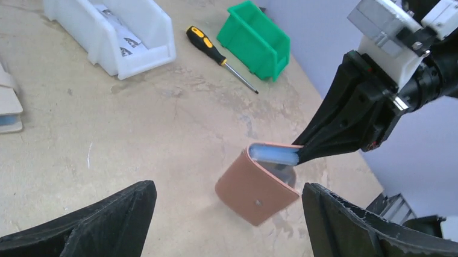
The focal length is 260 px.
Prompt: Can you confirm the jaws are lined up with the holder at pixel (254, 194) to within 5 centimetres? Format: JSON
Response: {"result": false}

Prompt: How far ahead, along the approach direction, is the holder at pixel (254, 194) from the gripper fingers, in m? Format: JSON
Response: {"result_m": 0.07}

